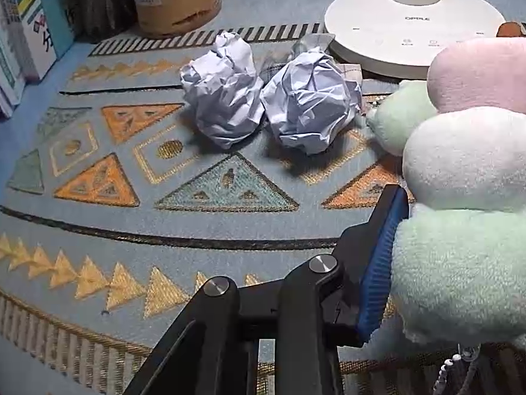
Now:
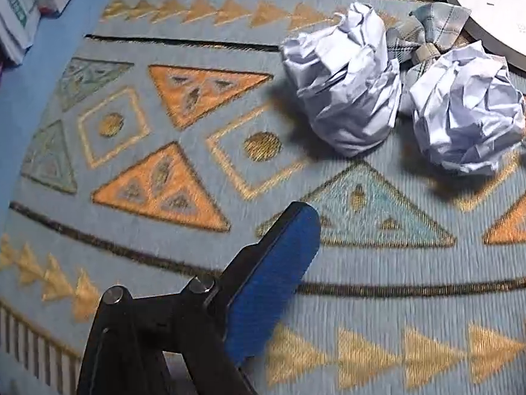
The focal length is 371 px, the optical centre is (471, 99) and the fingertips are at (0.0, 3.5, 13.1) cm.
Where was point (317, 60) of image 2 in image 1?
[196, 73]
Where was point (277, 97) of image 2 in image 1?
[185, 117]
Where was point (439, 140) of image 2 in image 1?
[278, 120]
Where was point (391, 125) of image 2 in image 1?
[256, 121]
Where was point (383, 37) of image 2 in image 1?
[249, 56]
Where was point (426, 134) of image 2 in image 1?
[269, 117]
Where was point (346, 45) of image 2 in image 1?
[213, 59]
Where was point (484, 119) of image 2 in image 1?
[302, 93]
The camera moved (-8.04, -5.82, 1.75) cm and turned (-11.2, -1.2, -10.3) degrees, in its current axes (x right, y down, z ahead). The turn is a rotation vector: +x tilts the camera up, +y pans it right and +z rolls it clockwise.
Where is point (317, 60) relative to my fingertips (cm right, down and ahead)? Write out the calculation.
In image 1: (196, 73)
Lens distortion: too large to triangulate
Depth ≈ 14.0 cm
Right of the camera ≈ -6.2 cm
Down from the camera ≈ -1.6 cm
Offset = (right, down, depth) - fingertips = (-6.2, -1.6, 14.0) - (0.0, 3.5, 13.1) = (-6.2, -5.1, 0.9) cm
Would closing now pinch that exact spot? no
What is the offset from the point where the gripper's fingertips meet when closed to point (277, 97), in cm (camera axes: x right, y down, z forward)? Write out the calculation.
In image 1: (185, 117)
Lens distortion: too large to triangulate
Depth ≈ 17.3 cm
Right of the camera ≈ -10.0 cm
Down from the camera ≈ -0.1 cm
Offset = (right, down, depth) - fingertips = (-10.0, -0.1, 17.3) - (0.0, 3.5, 13.1) = (-10.0, -3.6, 4.2) cm
Would closing now pinch that exact spot? no
